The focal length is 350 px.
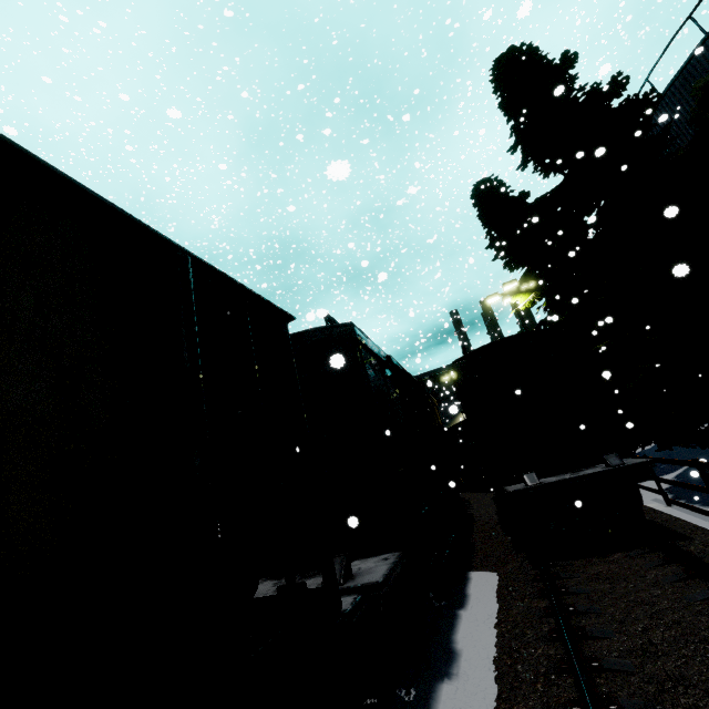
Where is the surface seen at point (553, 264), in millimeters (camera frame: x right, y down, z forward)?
(9457, -4294, 16859)

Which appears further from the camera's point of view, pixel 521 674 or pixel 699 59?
pixel 699 59

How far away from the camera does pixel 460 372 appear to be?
390 inches

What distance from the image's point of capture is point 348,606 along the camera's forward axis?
3.19 m

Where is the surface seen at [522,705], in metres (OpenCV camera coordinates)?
(1.73, 3.62, 3.66)

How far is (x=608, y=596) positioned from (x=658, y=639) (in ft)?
4.43

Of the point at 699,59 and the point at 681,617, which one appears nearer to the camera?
the point at 681,617

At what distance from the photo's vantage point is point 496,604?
20.4ft

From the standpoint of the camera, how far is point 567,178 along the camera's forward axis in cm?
1209

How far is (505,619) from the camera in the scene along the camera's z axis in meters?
5.55

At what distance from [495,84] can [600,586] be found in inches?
680

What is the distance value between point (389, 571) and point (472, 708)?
5.29ft

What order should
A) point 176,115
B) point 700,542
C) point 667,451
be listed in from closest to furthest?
point 176,115 < point 700,542 < point 667,451

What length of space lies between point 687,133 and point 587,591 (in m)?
16.5

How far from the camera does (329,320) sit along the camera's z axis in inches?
250

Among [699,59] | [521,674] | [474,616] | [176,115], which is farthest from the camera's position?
[699,59]

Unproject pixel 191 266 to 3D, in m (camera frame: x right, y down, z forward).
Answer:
(-1.25, -0.68, 2.72)

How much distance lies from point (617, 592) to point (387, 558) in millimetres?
3819

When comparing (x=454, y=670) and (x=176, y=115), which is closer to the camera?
(x=176, y=115)

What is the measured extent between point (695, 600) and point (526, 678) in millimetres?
2602

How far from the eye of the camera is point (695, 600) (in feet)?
15.2

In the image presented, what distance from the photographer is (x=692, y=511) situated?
331 inches

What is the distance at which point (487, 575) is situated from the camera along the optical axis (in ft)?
25.0
